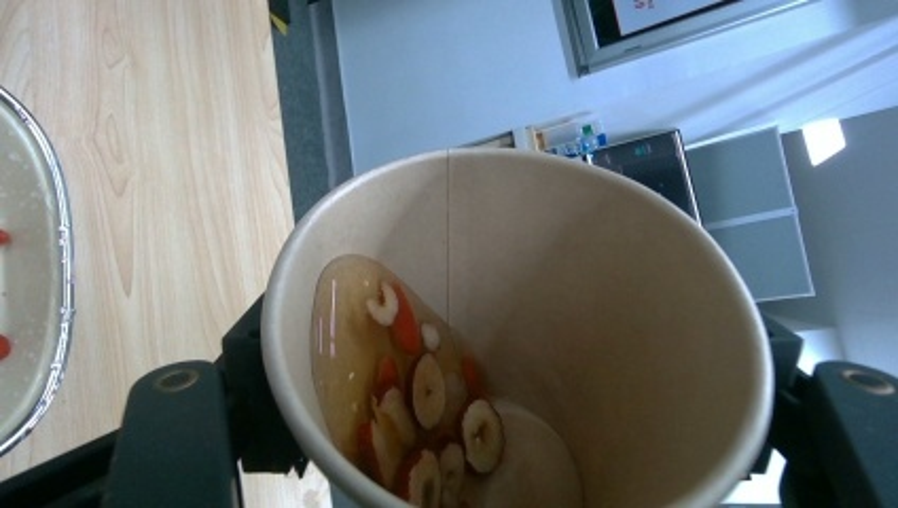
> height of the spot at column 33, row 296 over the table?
It's 12.0 centimeters up.
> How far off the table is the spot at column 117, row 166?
It's 0.0 centimeters up.
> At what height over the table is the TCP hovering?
I'd estimate 28.9 centimeters.
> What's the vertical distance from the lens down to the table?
It's 32.3 centimeters up.
